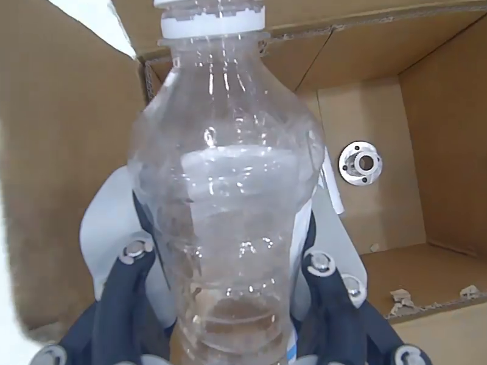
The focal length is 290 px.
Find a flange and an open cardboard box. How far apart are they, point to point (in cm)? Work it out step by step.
Flange: pixel (360, 163), depth ≈ 37.3 cm
Open cardboard box: pixel (463, 171), depth ≈ 29.8 cm
Gap in the image plane ≈ 8.0 cm
Depth gap = 37.3 − 29.8 = 7.5 cm
Total distance = √(gap in the image plane² + depth gap²) = √(8.0² + 7.5²) = 11.0 cm
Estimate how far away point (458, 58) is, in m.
0.273
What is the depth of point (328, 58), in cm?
27.8
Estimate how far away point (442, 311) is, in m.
0.221
